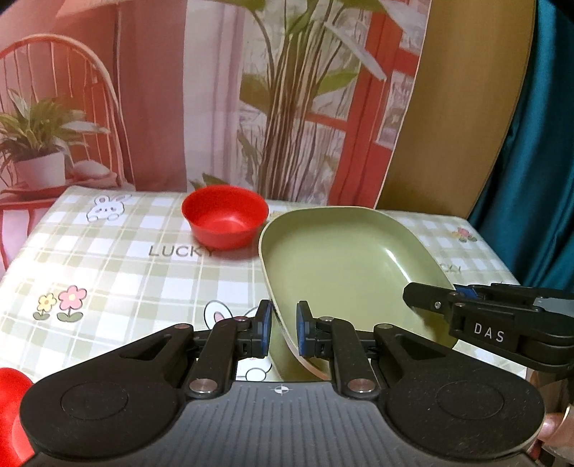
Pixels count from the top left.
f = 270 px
* **lens-to-point at (330, 169) distance:** 463 millimeters
* **est. distance the point at (379, 161) to the point at (96, 200):** 507 millimeters
* **camera-to-point at (96, 200) distance:** 378 millimeters
